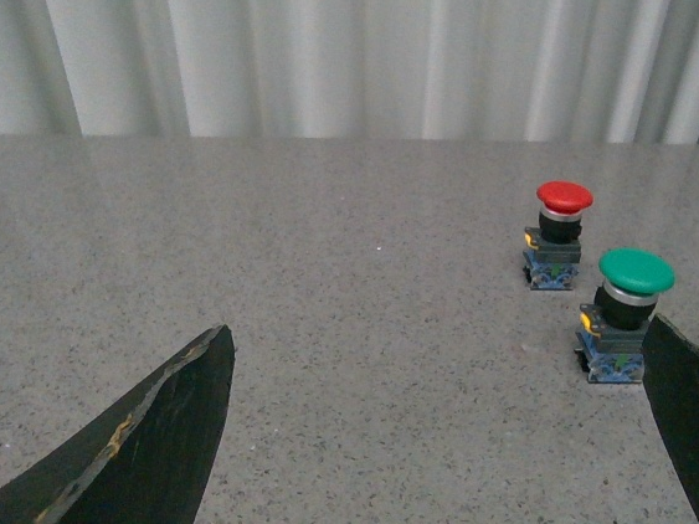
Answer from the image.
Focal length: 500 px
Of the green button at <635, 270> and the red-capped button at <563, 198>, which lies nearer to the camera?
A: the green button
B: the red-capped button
A
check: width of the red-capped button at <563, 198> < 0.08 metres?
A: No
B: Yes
B
